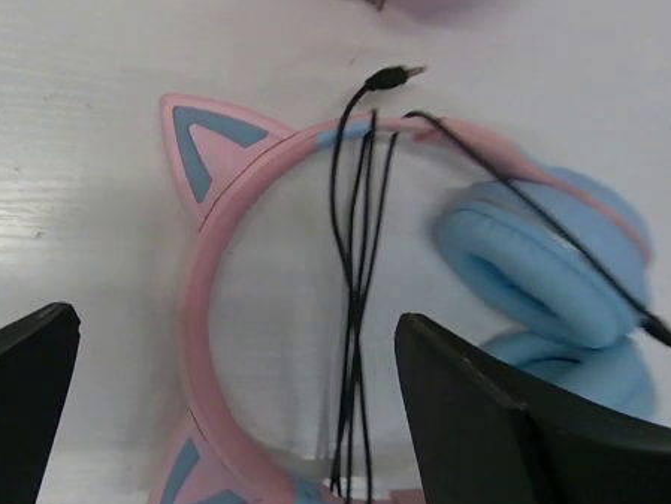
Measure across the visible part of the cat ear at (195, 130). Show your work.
Actual size ≈ 4.7 cm
Endpoints: (162, 97), (240, 174)
Apparent size = √((240 - 162)² + (174 - 97)²) = 110 px
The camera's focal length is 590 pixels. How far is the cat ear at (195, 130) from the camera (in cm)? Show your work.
Depth = focal length · actual size / apparent size = 590 · 4.7 / 110 = 25.2 cm
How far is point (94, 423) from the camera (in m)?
0.243
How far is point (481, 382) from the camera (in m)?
0.095
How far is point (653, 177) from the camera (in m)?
0.328
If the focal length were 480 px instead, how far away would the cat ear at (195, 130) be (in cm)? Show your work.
Depth = focal length · actual size / apparent size = 480 · 4.7 / 110 = 20.5 cm
